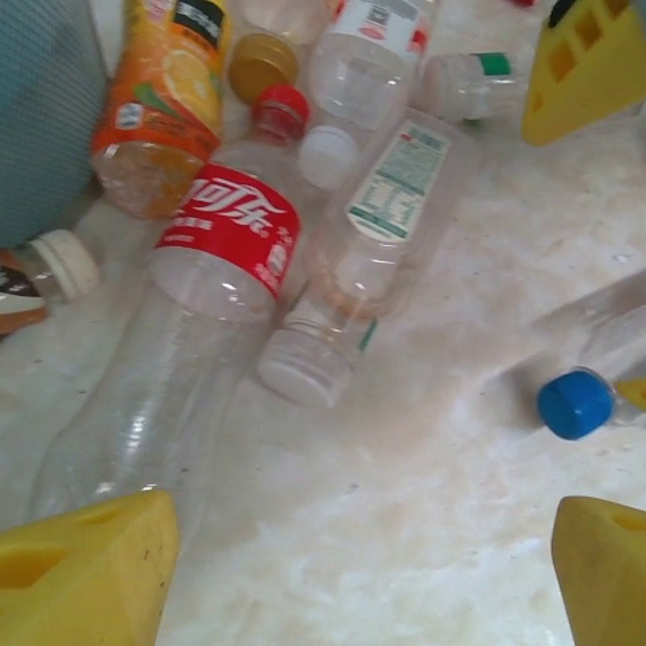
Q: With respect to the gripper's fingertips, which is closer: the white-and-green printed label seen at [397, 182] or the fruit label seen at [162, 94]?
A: The white-and-green printed label
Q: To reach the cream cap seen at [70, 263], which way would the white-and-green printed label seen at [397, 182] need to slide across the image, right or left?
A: Left
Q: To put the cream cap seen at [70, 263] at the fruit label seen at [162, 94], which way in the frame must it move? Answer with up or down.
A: Up
